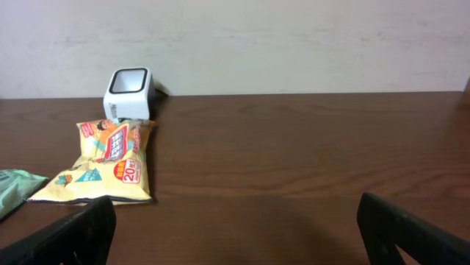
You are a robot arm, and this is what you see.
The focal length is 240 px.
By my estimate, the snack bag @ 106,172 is 29.9cm from the camera.
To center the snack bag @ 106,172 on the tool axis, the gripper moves 16.0cm to the left and 10.0cm down.
